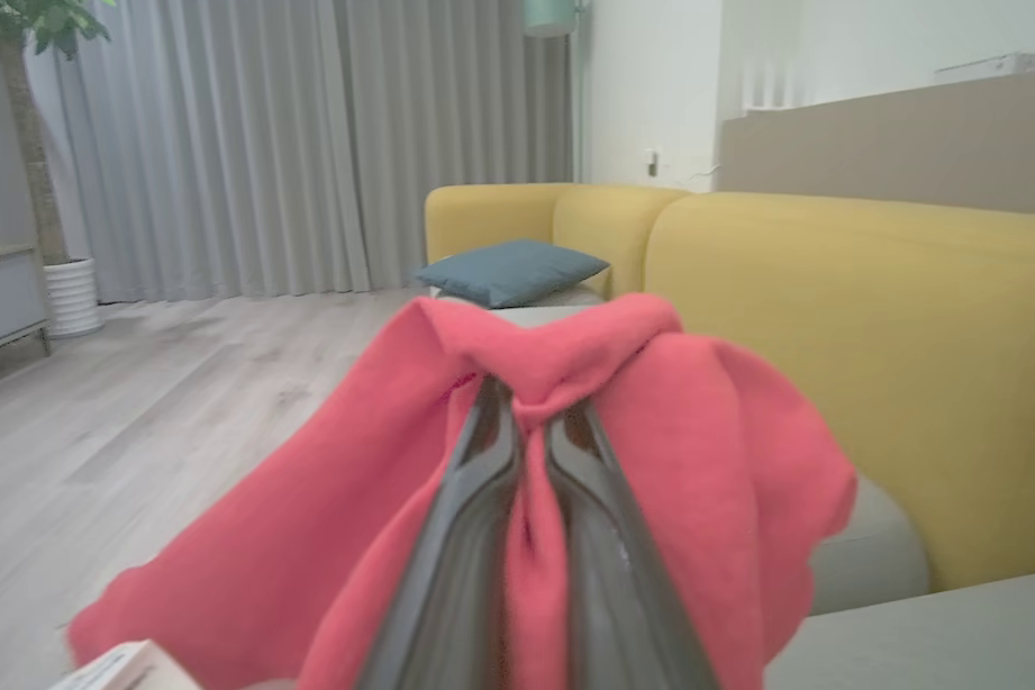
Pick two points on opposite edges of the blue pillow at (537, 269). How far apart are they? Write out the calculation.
True span: about 52.8 cm
Edge pixels: (438, 289), (597, 258)
Span in the image = sqrt((597 - 438)^2 + (289 - 258)^2) = 162 px
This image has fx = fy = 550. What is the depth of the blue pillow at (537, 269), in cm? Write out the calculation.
Distance = focal length * true span / span in the image = 550 * 52.8 / 162 = 179.3 cm
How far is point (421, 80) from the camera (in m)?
3.377
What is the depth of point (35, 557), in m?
1.097
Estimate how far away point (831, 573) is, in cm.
60.1
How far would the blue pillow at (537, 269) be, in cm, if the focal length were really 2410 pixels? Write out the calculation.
Distance = focal length * true span / span in the image = 2410 * 52.8 / 162 = 785.5 cm
